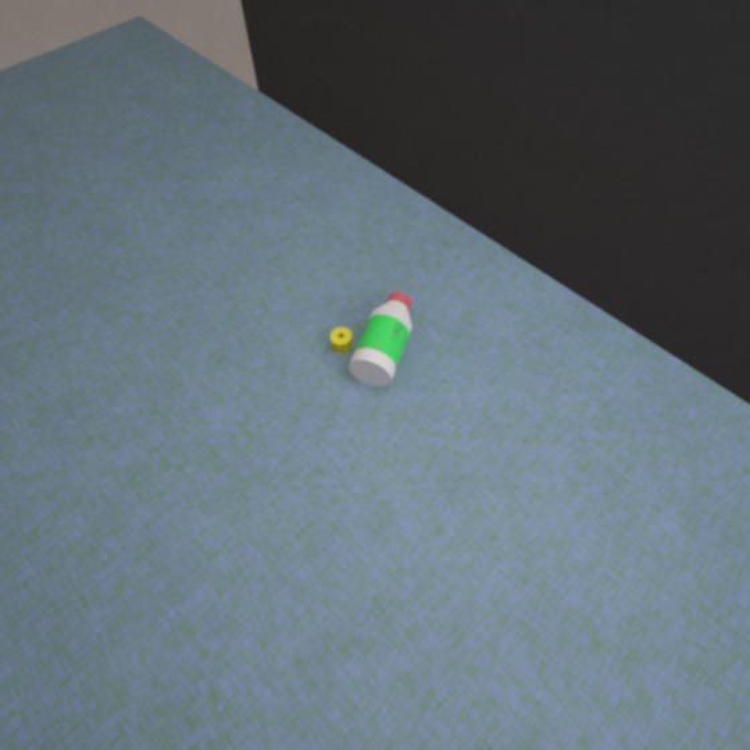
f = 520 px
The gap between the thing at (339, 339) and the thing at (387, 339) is 0.012 m.
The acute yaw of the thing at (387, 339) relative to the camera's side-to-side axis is 71°.
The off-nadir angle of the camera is 32°.
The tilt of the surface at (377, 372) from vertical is 1°.
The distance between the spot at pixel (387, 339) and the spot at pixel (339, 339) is 0.065 m.
